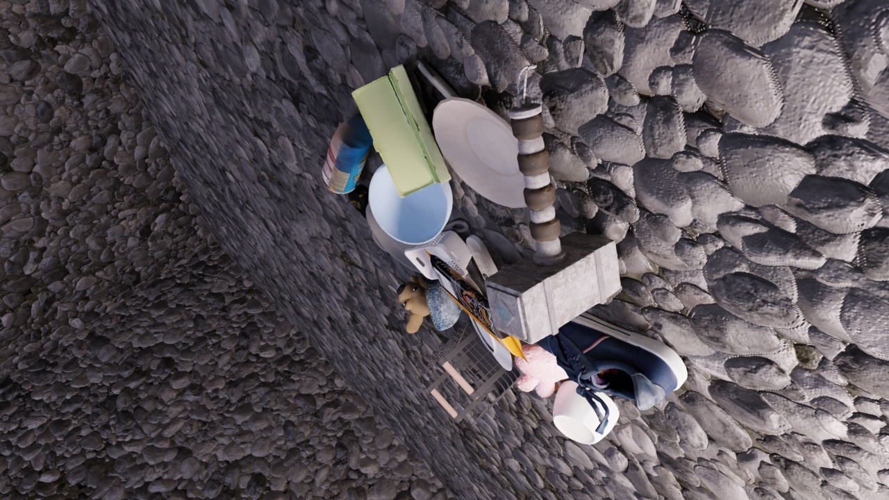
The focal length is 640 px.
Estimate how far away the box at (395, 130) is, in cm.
99.1
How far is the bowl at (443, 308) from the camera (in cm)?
132.0
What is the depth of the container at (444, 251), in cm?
118.9
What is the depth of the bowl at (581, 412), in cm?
113.6
